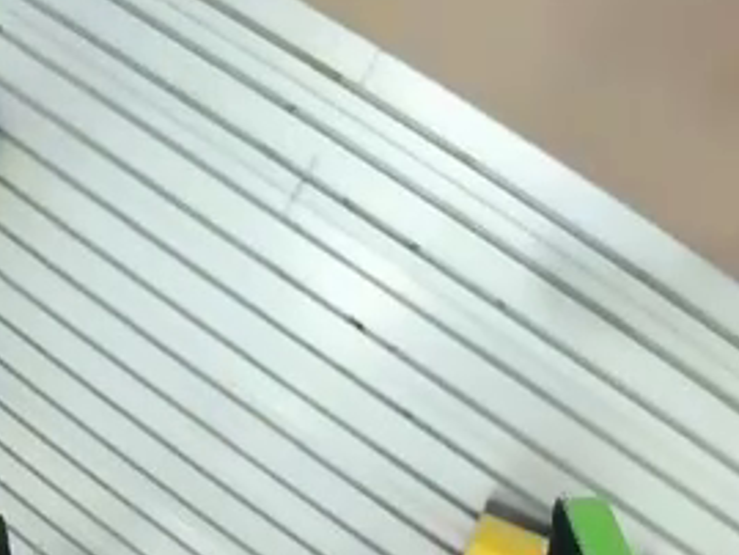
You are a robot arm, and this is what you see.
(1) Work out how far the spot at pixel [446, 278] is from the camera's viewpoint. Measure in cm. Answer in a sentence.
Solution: In camera coordinates, the spot at pixel [446, 278] has a depth of 57.7 centimeters.
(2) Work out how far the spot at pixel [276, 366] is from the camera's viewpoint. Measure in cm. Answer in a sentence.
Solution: In camera coordinates, the spot at pixel [276, 366] has a depth of 62.3 centimeters.
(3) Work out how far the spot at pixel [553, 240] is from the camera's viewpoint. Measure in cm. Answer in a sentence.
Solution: In camera coordinates, the spot at pixel [553, 240] has a depth of 55.4 centimeters.
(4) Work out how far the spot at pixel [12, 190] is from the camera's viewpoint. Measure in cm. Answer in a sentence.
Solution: In camera coordinates, the spot at pixel [12, 190] has a depth of 64.7 centimeters.
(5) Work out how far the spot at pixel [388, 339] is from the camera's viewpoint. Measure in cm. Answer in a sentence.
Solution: In camera coordinates, the spot at pixel [388, 339] has a depth of 59.7 centimeters.
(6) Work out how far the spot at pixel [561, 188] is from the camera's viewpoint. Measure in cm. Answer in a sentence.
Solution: In camera coordinates, the spot at pixel [561, 188] has a depth of 54.5 centimeters.
